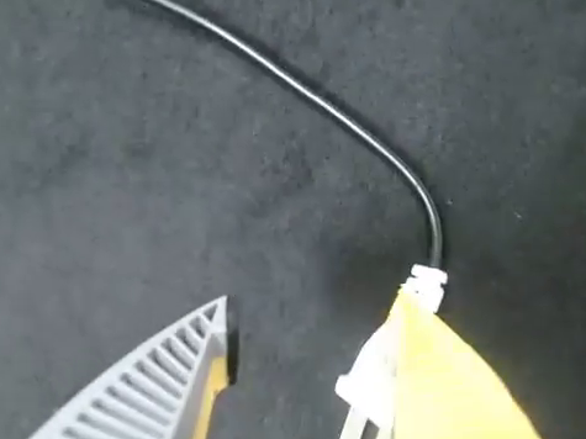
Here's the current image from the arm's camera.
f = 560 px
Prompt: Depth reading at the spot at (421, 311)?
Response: approximately 128 mm

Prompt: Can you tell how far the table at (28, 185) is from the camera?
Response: approximately 166 mm

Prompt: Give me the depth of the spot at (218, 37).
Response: approximately 154 mm

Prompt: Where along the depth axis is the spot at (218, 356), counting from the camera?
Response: approximately 114 mm

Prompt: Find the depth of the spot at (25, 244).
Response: approximately 167 mm

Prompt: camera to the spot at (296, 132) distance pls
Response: approximately 153 mm

